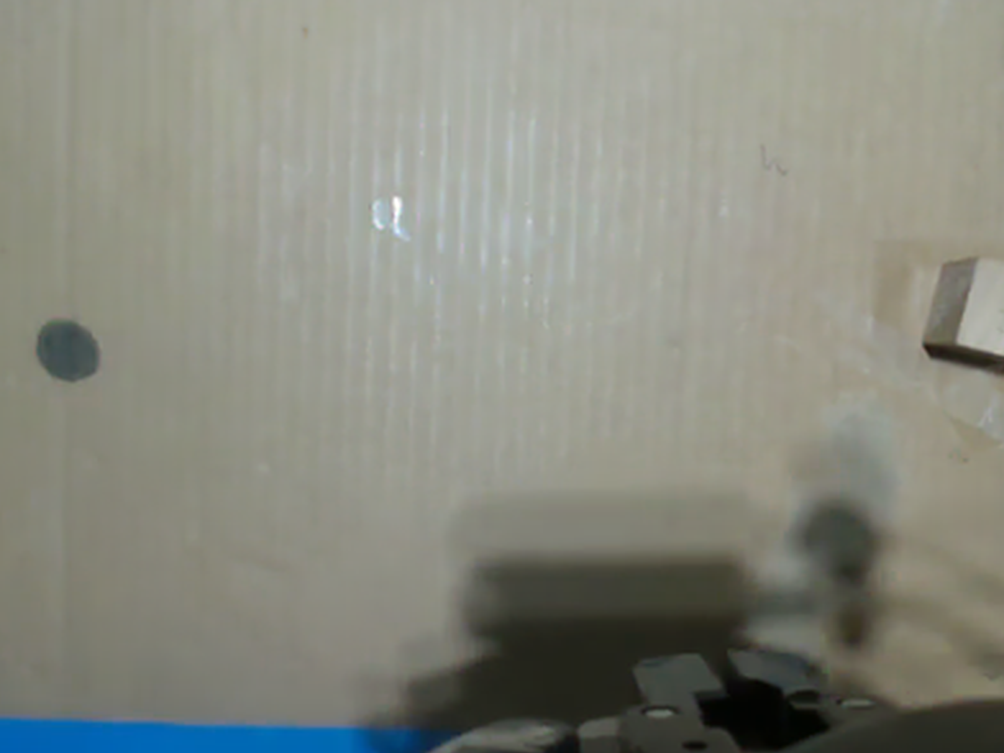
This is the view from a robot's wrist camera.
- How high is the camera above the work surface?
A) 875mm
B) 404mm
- B)
